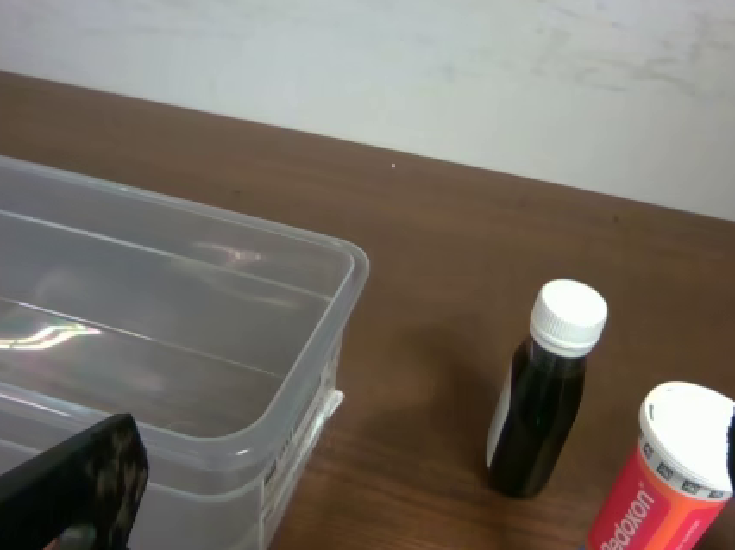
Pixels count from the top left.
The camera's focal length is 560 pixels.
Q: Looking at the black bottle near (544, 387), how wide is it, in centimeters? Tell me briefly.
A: The true width of the black bottle near (544, 387) is 3.2 cm.
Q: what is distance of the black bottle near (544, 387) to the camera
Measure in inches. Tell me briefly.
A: The black bottle near (544, 387) sits 9.6 in from the camera.
